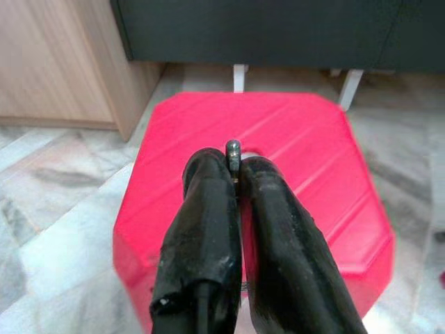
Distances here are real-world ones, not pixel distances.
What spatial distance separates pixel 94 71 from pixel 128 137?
0.265 metres

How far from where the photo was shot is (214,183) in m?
0.067

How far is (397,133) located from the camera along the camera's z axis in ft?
3.139

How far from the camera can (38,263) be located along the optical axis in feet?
2.305

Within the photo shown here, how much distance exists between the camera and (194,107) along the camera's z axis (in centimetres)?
37.7

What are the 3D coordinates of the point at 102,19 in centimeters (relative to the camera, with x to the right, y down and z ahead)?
(-32.2, -40.2, 77.7)

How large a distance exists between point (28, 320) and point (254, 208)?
30.41 inches

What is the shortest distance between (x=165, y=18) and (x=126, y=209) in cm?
72.4

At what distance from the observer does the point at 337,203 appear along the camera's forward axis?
10.27 inches

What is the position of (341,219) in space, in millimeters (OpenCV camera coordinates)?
(112, 51, 248)

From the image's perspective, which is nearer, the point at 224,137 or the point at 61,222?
the point at 224,137

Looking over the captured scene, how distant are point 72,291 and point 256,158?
73.0 cm

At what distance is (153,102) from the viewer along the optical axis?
3.751 ft

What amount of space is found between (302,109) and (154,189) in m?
0.215

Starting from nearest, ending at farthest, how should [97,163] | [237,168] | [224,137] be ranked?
[237,168] < [224,137] < [97,163]

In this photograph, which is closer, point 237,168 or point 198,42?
point 237,168

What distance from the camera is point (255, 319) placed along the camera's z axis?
67 mm

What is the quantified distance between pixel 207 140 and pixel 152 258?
150mm

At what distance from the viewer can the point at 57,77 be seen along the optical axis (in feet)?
2.676

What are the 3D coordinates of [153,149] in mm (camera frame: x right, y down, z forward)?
(-76, -17, 327)

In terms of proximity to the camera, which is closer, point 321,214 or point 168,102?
point 321,214

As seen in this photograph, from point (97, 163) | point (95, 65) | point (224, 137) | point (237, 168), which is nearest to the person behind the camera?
point (237, 168)

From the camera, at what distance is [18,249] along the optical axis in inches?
28.80
